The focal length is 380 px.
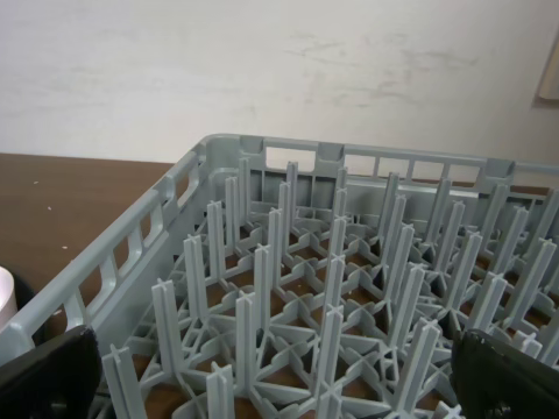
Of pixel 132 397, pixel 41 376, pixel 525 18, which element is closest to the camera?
pixel 41 376

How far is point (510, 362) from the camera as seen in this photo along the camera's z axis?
0.244 feet

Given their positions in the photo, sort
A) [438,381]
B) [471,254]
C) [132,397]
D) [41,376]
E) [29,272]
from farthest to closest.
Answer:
1. [29,272]
2. [471,254]
3. [438,381]
4. [132,397]
5. [41,376]

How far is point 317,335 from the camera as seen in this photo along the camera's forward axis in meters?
0.30

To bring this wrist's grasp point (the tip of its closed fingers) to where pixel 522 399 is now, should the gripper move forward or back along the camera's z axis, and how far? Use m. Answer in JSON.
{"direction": "back", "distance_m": 0.024}

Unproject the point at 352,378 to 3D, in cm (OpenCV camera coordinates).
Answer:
(5.2, 12.1, 27.0)

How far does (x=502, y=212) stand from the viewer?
17.81 inches

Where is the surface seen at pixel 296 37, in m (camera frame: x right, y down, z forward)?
(0.024, -0.246, 0.540)

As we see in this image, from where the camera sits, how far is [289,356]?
0.925 feet

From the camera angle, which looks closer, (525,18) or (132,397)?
(132,397)

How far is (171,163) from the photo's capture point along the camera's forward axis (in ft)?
2.08

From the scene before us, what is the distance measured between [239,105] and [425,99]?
0.927 feet

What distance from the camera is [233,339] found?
29.4cm

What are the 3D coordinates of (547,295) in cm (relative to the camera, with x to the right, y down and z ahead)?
(26.2, 8.4, 36.7)

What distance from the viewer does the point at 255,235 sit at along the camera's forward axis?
16.55 inches

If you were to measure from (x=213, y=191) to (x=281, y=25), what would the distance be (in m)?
0.26

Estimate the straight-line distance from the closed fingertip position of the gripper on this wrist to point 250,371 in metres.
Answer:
0.17

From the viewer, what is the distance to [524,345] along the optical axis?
204 mm

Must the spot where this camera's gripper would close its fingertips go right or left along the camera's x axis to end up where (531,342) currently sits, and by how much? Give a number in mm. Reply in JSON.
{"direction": "right", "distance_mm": 136}

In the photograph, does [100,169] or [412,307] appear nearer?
[412,307]

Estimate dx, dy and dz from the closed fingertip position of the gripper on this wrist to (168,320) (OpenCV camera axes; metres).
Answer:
(-0.071, 0.037, 0.147)

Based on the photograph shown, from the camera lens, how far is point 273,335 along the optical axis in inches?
11.66

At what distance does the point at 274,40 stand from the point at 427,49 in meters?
0.22

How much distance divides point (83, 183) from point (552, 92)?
69.8 cm

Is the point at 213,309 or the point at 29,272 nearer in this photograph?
the point at 213,309

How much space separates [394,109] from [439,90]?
2.73 inches

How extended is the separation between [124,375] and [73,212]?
362 millimetres
